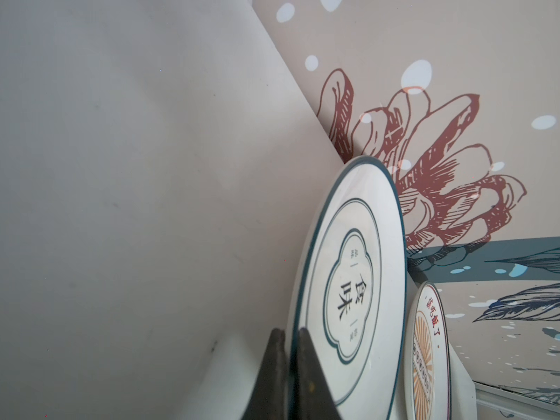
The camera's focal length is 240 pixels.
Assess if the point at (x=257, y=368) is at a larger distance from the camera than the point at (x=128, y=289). Yep.
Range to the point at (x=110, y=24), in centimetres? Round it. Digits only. 8
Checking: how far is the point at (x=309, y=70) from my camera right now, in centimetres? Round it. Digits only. 16
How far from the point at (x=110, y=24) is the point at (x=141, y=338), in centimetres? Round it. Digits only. 10
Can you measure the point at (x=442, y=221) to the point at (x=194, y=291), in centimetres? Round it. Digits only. 24
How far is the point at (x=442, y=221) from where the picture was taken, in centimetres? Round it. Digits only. 23
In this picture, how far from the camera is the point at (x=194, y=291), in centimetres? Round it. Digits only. 9
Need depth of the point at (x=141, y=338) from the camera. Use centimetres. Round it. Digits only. 8
